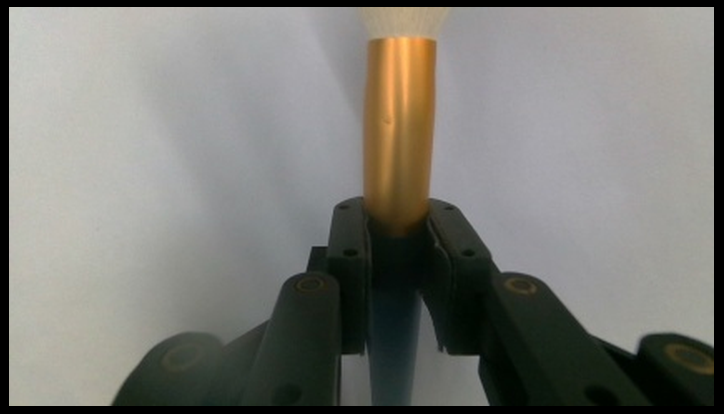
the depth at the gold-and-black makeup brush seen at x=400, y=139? 6.7 cm
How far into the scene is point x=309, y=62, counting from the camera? 12.5 cm
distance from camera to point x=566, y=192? 12.8 cm
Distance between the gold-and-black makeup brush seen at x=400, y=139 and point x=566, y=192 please 9.0 cm
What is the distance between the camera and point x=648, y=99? 12.4 cm
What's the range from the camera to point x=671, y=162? 12.6 cm
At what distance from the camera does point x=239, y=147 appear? 12.9 cm
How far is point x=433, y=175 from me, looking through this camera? 12.8 cm
